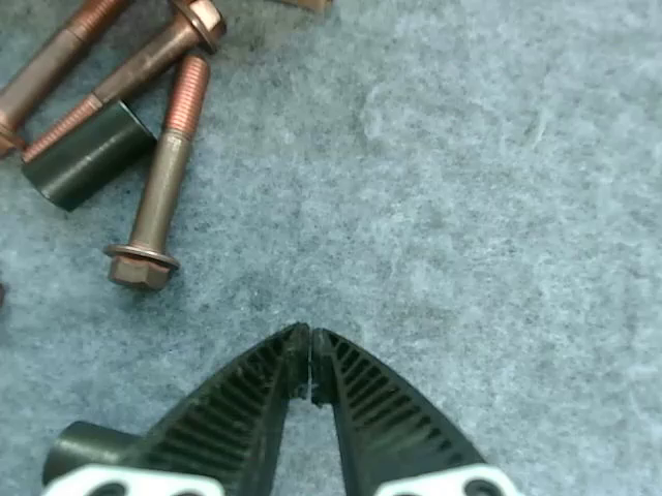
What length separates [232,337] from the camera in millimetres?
139

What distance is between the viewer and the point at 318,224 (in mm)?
145

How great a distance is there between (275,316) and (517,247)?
0.077 m

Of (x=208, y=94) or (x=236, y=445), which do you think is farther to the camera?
(x=208, y=94)

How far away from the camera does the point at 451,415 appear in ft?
0.446

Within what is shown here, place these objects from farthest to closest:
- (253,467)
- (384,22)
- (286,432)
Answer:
(384,22)
(286,432)
(253,467)

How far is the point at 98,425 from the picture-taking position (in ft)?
0.429

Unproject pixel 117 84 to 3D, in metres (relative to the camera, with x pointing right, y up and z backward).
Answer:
(-0.070, 0.051, -0.144)

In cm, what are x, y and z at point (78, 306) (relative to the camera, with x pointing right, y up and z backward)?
(-7.9, -1.7, -14.0)

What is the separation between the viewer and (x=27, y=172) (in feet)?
0.438

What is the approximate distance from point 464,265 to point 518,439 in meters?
0.052

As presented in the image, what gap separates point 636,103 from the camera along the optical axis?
0.152 m

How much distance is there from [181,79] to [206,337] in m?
0.081

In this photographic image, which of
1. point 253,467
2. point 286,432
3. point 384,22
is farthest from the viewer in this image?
point 384,22

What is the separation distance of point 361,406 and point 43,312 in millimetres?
104

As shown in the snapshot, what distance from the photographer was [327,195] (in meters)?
0.147

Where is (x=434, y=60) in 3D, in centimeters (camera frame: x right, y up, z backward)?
(3.0, 6.2, -15.5)

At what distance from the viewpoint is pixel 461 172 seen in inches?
5.82

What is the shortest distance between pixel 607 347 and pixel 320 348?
8.7cm

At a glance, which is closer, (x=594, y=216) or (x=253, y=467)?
(x=253, y=467)

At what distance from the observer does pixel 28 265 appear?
0.143 m

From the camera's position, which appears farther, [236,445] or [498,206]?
[498,206]

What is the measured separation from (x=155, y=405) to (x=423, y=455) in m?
0.087
